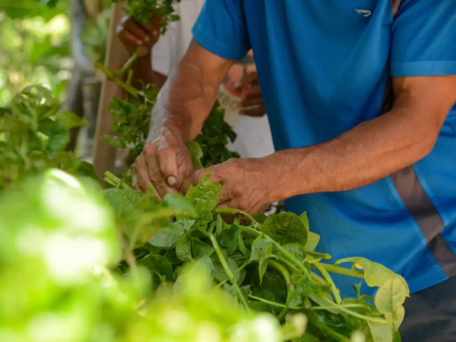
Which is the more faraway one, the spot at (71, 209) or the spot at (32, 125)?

the spot at (32, 125)

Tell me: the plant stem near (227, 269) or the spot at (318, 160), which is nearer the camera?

the plant stem near (227, 269)

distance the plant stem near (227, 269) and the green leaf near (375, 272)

220 millimetres

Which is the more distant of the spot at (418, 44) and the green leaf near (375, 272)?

the spot at (418, 44)

